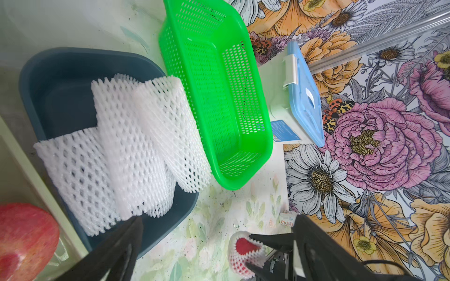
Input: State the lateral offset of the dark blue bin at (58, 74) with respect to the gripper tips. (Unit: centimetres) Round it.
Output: left by 20cm
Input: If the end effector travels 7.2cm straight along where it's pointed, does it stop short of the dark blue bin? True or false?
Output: true
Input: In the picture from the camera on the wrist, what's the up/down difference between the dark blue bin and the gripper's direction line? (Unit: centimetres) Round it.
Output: up by 6cm
